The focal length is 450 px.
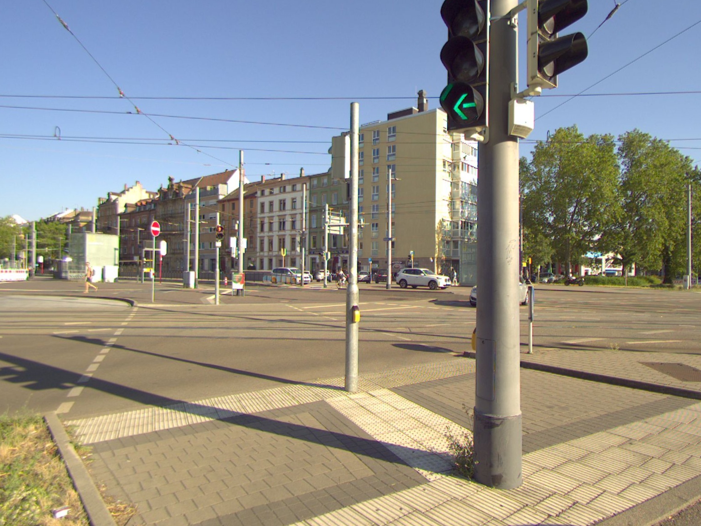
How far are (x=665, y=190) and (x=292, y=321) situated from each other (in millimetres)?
60285

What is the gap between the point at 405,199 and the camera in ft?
208

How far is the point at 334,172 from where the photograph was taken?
5771mm

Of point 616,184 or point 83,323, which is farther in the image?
point 616,184

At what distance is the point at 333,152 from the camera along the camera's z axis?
582cm

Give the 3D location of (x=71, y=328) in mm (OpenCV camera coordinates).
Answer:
(-6317, 1430, 10379)

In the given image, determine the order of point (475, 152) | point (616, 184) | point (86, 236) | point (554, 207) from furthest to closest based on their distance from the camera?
point (616, 184) → point (554, 207) → point (86, 236) → point (475, 152)

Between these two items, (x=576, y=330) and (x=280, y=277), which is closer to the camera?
(x=576, y=330)

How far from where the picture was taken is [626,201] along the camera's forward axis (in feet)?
207

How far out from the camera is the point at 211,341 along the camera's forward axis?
8.96 meters

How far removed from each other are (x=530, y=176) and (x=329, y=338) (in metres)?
60.3

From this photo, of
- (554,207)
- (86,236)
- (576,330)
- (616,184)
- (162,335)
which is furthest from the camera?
(616,184)

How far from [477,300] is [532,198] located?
59320 millimetres

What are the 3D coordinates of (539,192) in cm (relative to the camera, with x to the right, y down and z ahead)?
(2520, -899, 5867)

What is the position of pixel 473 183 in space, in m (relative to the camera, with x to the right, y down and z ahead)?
(0.87, -0.54, 3.11)

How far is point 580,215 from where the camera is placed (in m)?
58.8

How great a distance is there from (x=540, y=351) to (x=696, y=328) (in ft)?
23.4

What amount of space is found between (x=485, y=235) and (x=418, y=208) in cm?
6006

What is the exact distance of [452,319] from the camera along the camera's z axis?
1297 centimetres

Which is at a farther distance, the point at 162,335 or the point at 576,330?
the point at 576,330

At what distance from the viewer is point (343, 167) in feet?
19.0

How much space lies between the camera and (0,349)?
26.1 ft

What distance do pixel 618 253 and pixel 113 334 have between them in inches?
2008
